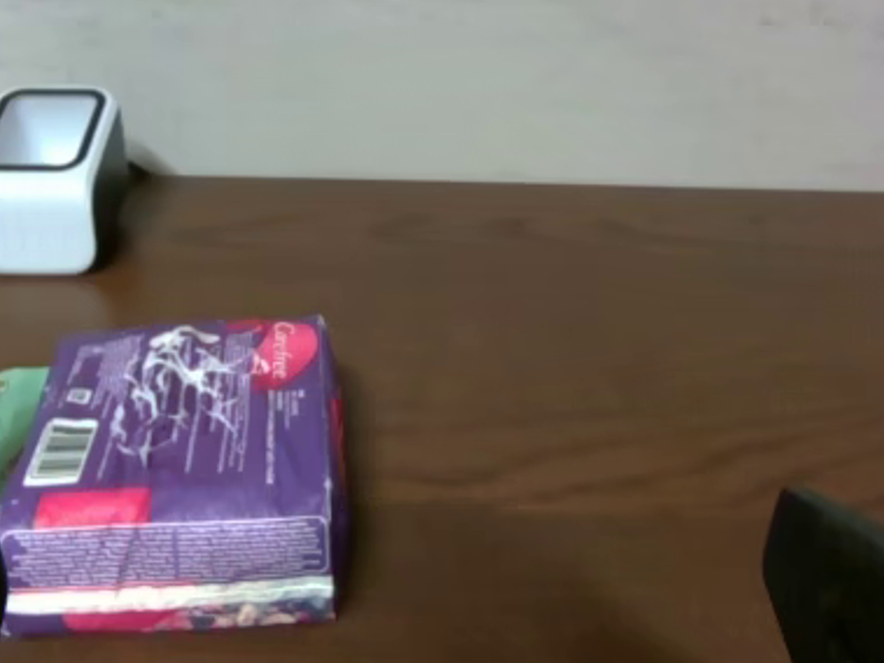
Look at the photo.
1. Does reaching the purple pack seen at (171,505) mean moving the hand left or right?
Left
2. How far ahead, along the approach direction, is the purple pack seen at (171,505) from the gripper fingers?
12.3 cm
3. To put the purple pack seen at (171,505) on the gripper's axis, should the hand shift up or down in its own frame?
Down
